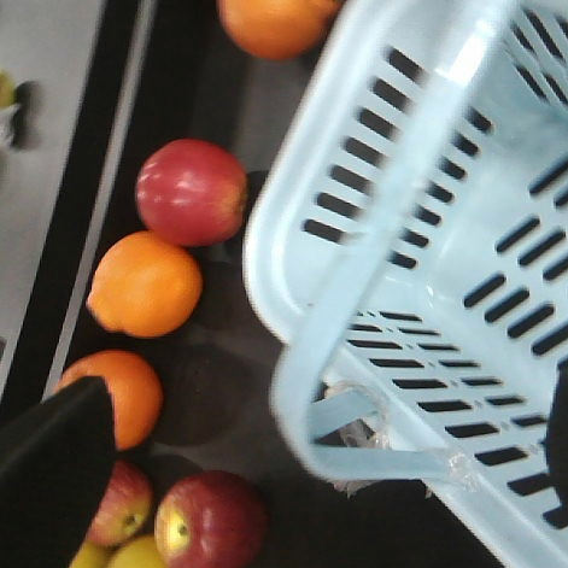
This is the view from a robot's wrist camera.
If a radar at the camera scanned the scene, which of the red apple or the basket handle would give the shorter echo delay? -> The basket handle.
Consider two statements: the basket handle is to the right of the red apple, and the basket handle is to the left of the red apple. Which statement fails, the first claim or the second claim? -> The second claim.
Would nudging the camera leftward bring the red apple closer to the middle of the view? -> Yes.
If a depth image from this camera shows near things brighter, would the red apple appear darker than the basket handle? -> Yes.
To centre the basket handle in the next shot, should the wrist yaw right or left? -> Right.
